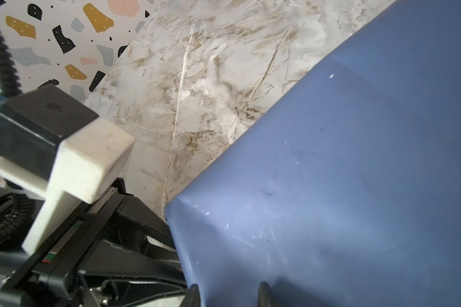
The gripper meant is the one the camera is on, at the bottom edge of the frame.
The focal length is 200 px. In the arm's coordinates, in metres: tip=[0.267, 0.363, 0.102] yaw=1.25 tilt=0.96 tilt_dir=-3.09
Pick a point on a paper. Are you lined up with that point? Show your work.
Paper: at (367, 187)
Going straight down, the gripper lands at: (234, 292)
Offset right in the picture ≈ 0.065 m
Offset up in the picture ≈ 0.041 m
Picture right, in the arm's axes = (cos(yaw), sin(yaw)) = (cos(1.25), sin(1.25)) = (0.315, 0.949)
Picture up, in the arm's axes = (-sin(yaw), cos(yaw)) = (-0.949, 0.315)
Move = offset right × picture right + offset up × picture up = 0.065 × (0.315, 0.949) + 0.041 × (-0.949, 0.315) = (-0.018, 0.075) m
New position = tip + move = (0.267, 0.363) + (-0.018, 0.075) = (0.249, 0.438) m
Distance to move = √((-0.018)² + 0.075²) = 0.077 m
Lined up (within 0.02 m)? 0.077 ≥ 0.02, so no
